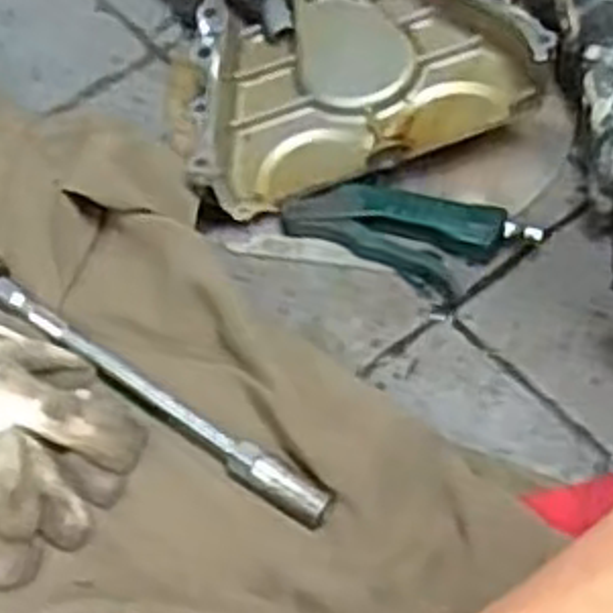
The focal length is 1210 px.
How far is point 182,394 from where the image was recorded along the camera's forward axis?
0.693m

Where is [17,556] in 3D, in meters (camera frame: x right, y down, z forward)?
(-0.153, 0.133, 0.651)

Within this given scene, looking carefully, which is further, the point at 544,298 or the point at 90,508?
the point at 544,298

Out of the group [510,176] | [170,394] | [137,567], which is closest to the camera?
[137,567]

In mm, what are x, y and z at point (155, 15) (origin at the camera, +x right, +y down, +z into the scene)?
(-107, -207, 859)

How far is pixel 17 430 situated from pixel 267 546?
0.145 m

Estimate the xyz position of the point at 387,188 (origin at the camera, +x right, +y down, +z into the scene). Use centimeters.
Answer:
(5.2, -7.5, 76.5)

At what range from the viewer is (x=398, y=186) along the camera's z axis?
2.552 feet

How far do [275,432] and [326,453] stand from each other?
0.100 ft

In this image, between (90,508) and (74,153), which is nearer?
(90,508)

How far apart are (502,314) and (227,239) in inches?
6.98

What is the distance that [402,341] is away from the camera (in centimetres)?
72.1

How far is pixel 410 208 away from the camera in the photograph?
745 mm

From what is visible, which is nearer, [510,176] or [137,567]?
[137,567]

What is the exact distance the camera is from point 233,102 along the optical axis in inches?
30.87

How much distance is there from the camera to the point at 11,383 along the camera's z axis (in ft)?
2.244

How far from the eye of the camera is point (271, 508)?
64.7 cm

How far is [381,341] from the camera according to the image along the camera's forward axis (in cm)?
71.8

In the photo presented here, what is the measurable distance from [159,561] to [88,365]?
5.44 inches

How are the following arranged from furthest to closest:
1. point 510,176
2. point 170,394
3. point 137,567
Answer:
point 510,176, point 170,394, point 137,567

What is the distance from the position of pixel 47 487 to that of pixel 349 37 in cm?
35.0

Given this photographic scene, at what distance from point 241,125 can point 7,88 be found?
18.1cm

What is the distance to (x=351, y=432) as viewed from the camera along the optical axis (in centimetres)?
66.3
